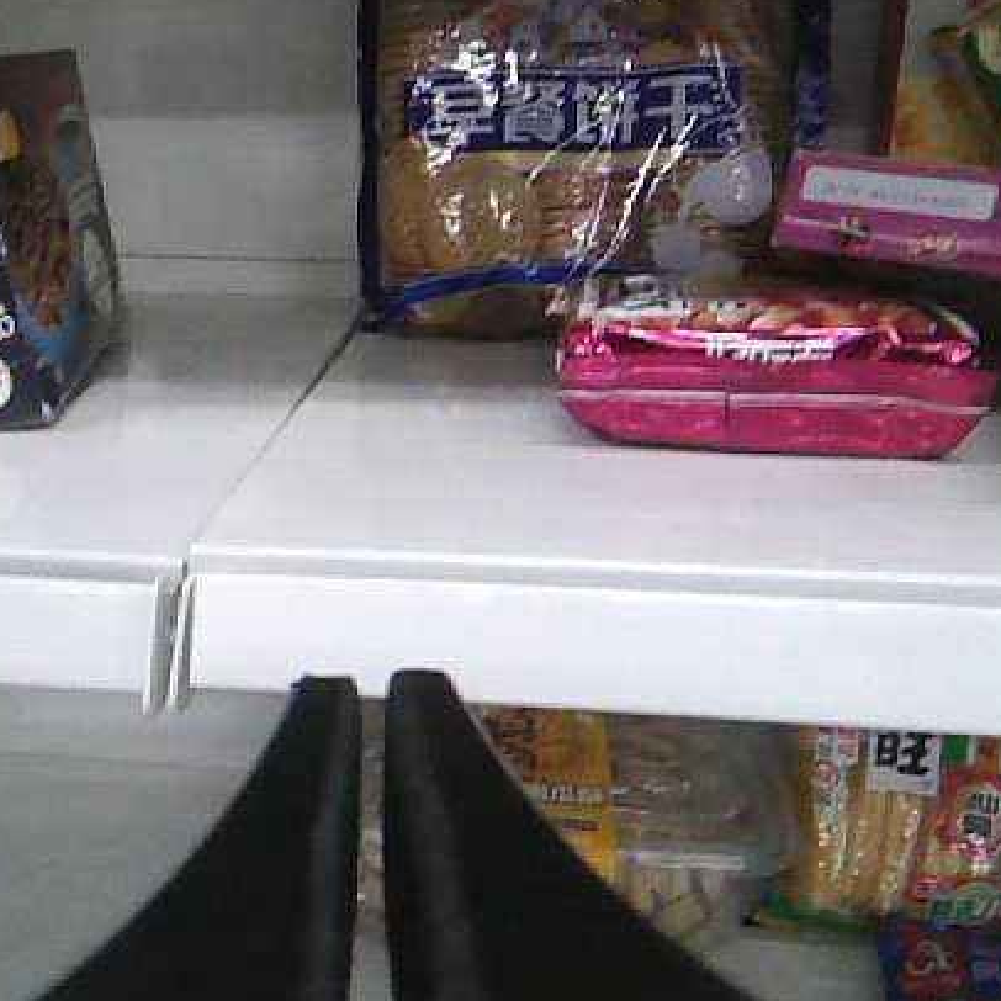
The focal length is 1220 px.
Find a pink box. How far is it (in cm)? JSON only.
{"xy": [854, 208], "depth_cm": 41.1}
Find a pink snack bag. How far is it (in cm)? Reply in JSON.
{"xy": [768, 363], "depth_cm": 35.8}
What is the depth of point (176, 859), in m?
0.677
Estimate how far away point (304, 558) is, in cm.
31.0
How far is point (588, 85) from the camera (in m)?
0.506
